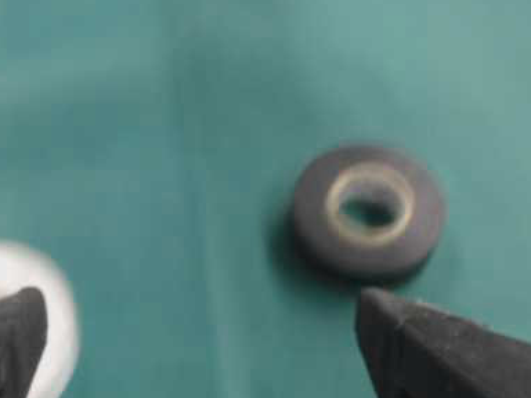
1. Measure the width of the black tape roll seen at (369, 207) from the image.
Best guess: 6.6 centimeters.
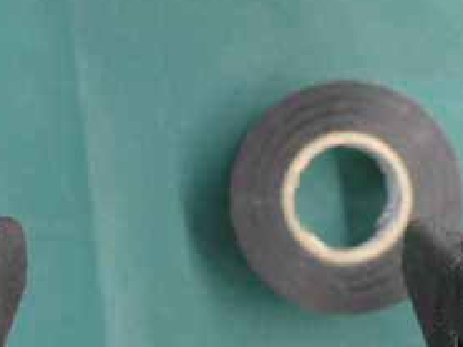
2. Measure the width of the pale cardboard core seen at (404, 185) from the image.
Best guess: 3.7 centimeters.
